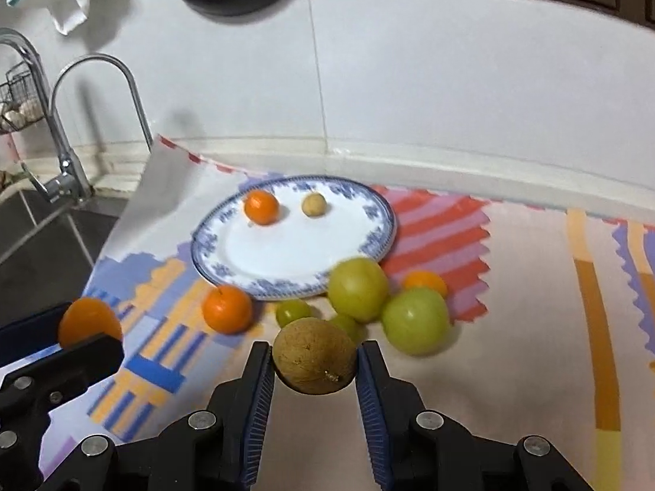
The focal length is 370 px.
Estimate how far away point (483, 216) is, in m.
0.377
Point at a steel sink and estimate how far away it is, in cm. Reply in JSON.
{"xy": [8, 249], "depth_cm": 50.9}
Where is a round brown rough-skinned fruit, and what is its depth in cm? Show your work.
Position in the image: (314, 358)
Opposite edges: (272, 356), (356, 356)
Size in the image = 356 - 272 = 84 px
True size ≈ 2.6 cm
Depth = focal length * true size / size in the image = 370 * 2.6 / 84 = 11.5 cm
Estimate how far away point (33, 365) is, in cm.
9.1
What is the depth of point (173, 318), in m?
0.312
